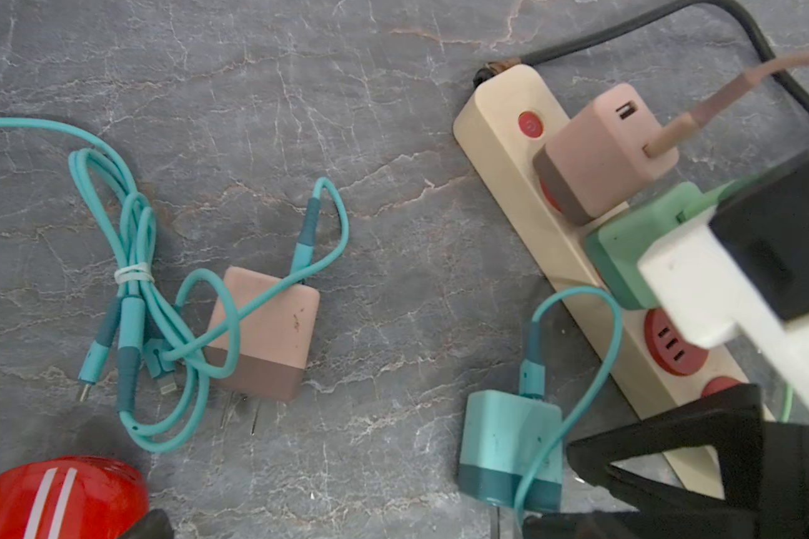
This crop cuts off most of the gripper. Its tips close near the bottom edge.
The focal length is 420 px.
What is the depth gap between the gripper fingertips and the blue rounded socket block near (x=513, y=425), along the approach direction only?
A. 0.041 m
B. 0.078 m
B
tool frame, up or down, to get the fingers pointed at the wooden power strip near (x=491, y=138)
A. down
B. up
B
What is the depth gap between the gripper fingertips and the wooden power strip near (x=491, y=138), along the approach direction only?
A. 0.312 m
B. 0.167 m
B
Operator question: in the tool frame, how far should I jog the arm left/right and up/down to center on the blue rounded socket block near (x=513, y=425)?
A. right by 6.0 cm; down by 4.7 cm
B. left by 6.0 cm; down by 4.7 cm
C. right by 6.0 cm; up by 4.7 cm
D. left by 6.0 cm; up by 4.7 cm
A
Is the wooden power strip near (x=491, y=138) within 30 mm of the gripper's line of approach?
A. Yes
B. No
B
